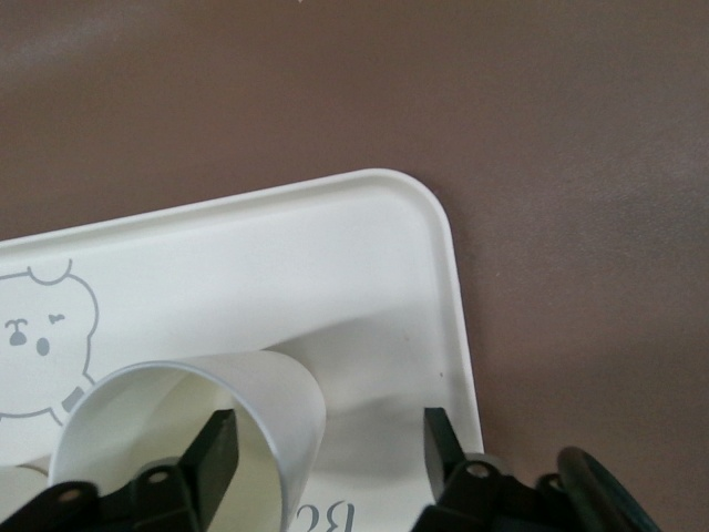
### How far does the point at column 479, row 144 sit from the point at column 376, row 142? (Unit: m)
They're about 0.047 m apart.

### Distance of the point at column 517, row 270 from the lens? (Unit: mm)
190 mm or so.

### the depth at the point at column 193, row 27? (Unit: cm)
About 22.2 cm from the camera.

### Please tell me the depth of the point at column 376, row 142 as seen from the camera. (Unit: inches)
Somewhere near 8.0 in.

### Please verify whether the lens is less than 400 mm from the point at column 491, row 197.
Yes.

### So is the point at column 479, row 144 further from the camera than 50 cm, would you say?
No.

